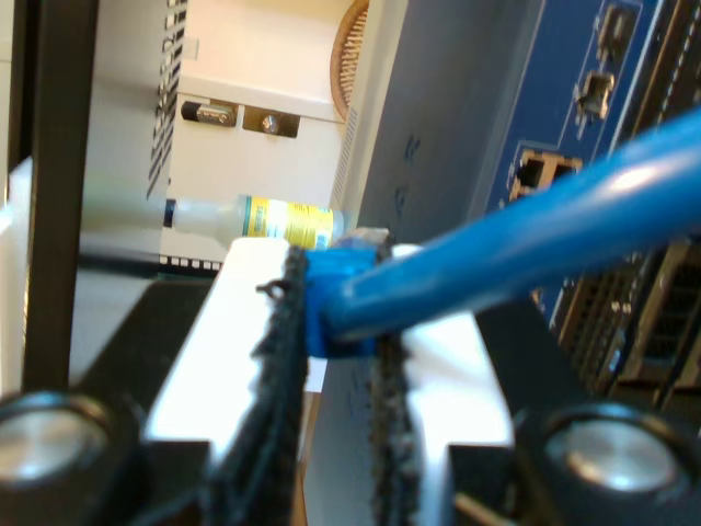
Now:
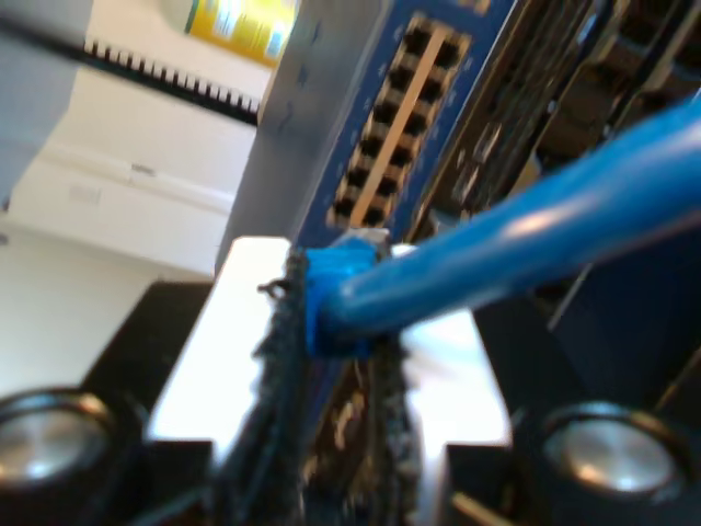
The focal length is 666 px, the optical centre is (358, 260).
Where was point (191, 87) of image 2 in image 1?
hidden
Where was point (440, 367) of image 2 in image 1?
moved
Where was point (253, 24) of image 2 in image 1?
[303, 231]
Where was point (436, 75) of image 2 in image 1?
hidden
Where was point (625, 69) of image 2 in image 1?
[660, 374]
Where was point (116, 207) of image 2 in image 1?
hidden
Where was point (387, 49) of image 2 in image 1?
hidden
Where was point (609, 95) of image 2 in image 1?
[650, 391]
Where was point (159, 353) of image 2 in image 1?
on the gripper
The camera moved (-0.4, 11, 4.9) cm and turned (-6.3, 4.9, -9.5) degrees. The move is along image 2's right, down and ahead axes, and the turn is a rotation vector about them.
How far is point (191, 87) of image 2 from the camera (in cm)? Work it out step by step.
In image 1: hidden, so can't triangulate
Estimated depth ≈ 88.6 cm
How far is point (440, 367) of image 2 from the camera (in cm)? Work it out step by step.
In image 1: it moved, so can't triangulate
Estimated depth ≈ 7.5 cm
